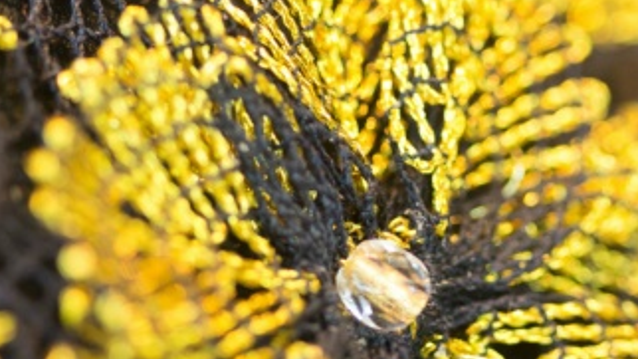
### So how far away from us is the spot at pixel (537, 244) in this picture in inches?
about 3.2 inches

### So how far away from us is the spot at pixel (506, 135) in this picture in inches?
about 3.3 inches

### So how far away from us is the faceted crystal bead @ (383, 284) in this picture in inches?
about 2.9 inches

### So how far away from us is the yellow embroidered flower @ (337, 171) in this picture in inches?
about 3.1 inches

### So how far away from us is the spot at pixel (185, 34) in this picture in inches?
about 2.9 inches

